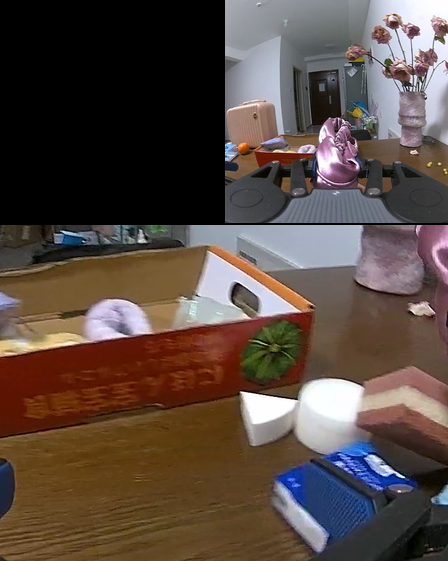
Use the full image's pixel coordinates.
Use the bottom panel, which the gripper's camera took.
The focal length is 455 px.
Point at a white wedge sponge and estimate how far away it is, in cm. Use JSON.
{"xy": [263, 419], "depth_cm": 31.4}
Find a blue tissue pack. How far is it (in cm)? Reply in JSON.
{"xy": [332, 497], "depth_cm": 11.7}
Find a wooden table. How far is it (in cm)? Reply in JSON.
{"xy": [102, 479], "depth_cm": 29.2}
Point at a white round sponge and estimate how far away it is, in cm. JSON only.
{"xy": [329, 416], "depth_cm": 29.6}
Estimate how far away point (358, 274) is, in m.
0.639
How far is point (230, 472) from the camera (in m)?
0.295
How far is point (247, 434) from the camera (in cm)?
33.1
